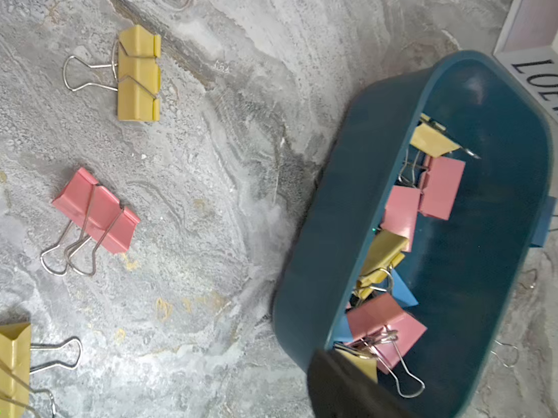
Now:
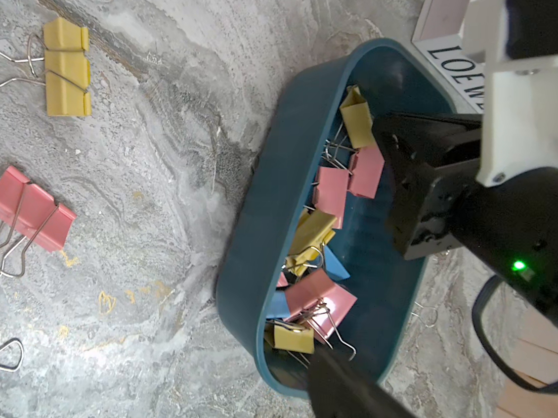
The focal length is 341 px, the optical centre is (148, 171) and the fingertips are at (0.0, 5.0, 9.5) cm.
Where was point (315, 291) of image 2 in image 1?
[380, 316]
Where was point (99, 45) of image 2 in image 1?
[169, 53]
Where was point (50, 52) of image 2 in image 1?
[127, 58]
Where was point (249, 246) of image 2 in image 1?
[313, 263]
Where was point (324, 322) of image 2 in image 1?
[388, 351]
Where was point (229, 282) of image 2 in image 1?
[288, 299]
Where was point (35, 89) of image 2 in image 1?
[107, 94]
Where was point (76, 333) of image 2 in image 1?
[132, 337]
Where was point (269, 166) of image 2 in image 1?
[336, 180]
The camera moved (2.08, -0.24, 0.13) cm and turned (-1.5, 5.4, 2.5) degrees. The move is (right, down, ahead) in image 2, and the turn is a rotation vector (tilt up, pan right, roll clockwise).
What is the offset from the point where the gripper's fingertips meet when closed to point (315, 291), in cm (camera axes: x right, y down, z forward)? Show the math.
Same point in image 1: (380, 316)
Lens distortion: small
Corrected for the turn = (380, 316) rotated by (1.5, -5.4, -2.5) degrees = (339, 289)
Parallax in x = 339 − 315 = 24 px
Pixels from centre = 339 − 148 = 191 px
Depth = (focal length × move right − pixels from centre × move ahead) / parallax = (341 × 2.08 − 191 × 0.13) / 24 = (709.28 − 24.83) / 24 = 684.45 / 24 = 28.5 cm
Right of the camera ≈ 14.0 cm
Down from the camera ≈ 9.4 cm
From the fingertips = (right, down, depth) − fingertips = (14.0, 9.4, 28.5) − (0.0, 5.0, 9.5) = (14.0, 4.4, 19.0) cm
If I closed now, would that point be between the fingertips? no
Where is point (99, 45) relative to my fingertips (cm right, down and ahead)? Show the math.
Same point in image 1: (169, 53)
Lens distortion: small
Corrected for the turn = (169, 53) rotated by (1.5, -5.4, -2.5) degrees = (131, 43)
Parallax in x = 131 − 99 = 32 px
Pixels from centre = 131 − 148 = -17 px
Depth = (focal length × move right − pixels from centre × move ahead) / parallax = (341 × 2.08 − (-17) × 0.13) / 32 = (709.28 − (-2.21)) / 32 = 711.49 / 32 = 22.2 cm
Right of the camera ≈ -3.2 cm
Down from the camera ≈ -7.7 cm
From the fingertips = (right, down, depth) − fingertips = (-3.2, -7.7, 22.2) − (0.0, 5.0, 9.5) = (-3.2, -12.7, 12.7) cm
If I closed now, would that point be between the fingertips? no
